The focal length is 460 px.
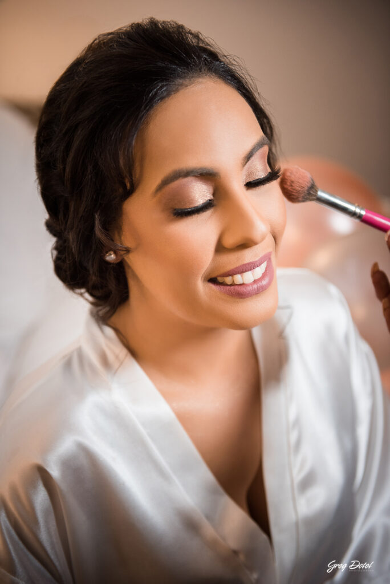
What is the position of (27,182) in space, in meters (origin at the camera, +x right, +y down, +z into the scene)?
(-0.25, -0.16, 0.68)

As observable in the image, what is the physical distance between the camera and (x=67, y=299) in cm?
81

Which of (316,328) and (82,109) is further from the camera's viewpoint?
(316,328)

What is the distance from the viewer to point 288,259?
1.02 m

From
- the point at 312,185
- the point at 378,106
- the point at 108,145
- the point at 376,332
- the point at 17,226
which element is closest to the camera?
the point at 108,145

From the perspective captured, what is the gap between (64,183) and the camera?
0.52m

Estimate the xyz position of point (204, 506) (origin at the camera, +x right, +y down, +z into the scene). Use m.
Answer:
(0.01, 0.29, 0.62)

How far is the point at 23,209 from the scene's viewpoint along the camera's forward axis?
683 mm

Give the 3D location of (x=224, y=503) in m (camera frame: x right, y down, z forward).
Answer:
(0.04, 0.29, 0.63)

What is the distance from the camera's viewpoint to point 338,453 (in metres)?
0.74

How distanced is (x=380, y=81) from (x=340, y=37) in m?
0.32

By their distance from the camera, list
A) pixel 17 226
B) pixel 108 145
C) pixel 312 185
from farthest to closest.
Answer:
pixel 17 226
pixel 312 185
pixel 108 145

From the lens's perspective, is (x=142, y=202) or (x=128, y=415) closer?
(x=142, y=202)

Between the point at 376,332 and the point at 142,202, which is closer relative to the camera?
the point at 142,202

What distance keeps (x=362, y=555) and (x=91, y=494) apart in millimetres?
416

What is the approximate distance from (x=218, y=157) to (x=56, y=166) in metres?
0.19

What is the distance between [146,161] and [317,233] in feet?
2.04

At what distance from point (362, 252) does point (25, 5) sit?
73cm

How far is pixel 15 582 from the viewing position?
55cm

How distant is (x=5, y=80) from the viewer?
0.59 meters

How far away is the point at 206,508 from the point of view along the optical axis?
62 cm

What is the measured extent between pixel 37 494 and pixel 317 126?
93cm

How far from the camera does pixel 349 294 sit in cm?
95
